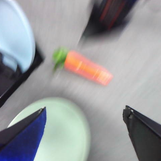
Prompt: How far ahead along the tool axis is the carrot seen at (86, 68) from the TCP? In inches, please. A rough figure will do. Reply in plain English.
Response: 11in.

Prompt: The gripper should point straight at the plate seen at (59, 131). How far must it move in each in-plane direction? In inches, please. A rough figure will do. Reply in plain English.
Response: About 2in to the left and 7in down.

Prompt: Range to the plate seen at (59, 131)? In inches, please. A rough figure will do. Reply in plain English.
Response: Somewhere near 14in.

